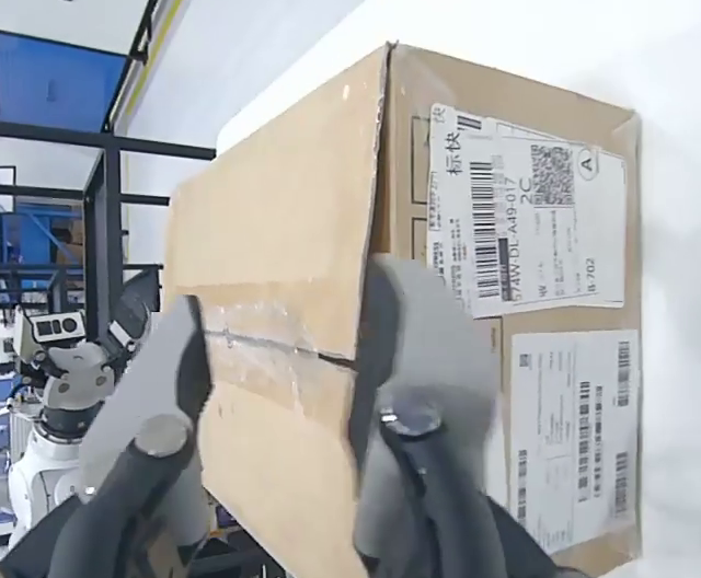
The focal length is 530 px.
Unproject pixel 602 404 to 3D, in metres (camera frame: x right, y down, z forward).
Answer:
(0.123, 0.058, 0.274)

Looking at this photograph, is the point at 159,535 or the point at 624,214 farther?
the point at 624,214

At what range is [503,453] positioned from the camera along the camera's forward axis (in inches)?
9.71

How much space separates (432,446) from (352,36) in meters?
0.51

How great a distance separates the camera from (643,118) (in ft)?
0.90

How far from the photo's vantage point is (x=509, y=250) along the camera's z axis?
24.2 cm

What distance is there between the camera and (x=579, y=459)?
268 millimetres

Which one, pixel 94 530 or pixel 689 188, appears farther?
pixel 689 188

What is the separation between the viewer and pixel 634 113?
0.923 ft

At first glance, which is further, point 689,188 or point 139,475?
point 689,188

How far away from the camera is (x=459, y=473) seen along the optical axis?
7.3cm

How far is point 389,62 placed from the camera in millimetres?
208

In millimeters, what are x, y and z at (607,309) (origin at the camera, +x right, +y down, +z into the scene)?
(125, 11, 273)

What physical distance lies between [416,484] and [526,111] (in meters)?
0.21

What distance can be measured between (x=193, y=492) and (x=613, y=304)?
0.25 meters

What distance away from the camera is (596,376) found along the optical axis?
27.1 centimetres

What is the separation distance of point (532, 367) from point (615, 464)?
78mm
